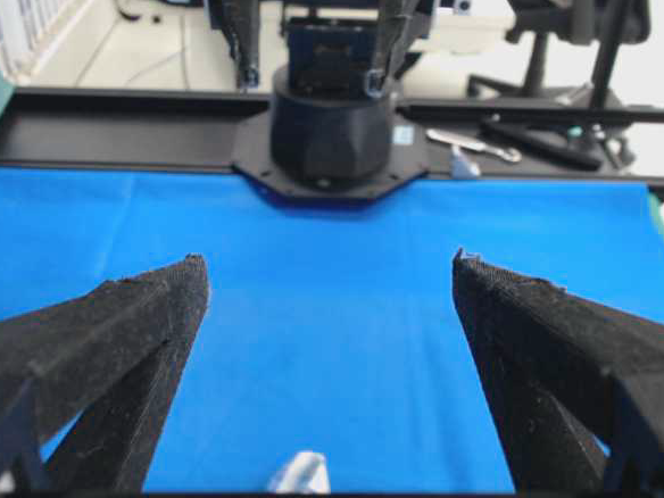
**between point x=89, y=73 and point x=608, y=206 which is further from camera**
Point x=89, y=73 is the more distant one.

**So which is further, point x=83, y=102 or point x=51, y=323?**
That's point x=83, y=102.

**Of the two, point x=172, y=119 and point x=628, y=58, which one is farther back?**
Looks like point x=628, y=58.

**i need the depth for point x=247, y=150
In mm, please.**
749 millimeters from the camera.

